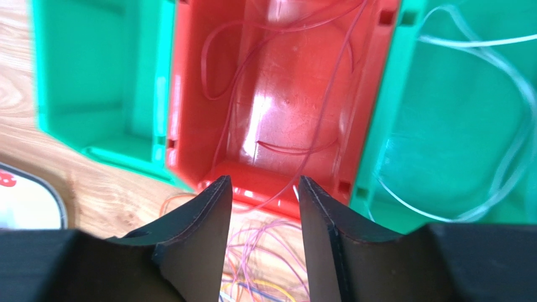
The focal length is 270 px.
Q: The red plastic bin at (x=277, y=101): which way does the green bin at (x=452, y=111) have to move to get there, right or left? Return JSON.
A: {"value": "left"}
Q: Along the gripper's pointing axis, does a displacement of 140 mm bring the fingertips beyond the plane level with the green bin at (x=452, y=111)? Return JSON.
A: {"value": true}
